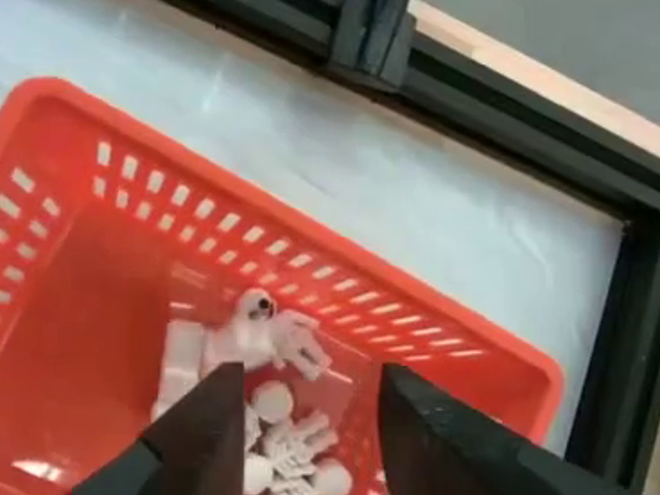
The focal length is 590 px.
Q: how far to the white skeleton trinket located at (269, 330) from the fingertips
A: 6.7cm
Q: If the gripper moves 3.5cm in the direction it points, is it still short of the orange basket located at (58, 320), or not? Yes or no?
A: yes
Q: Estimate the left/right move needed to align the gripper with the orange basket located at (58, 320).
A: left: 7.4cm
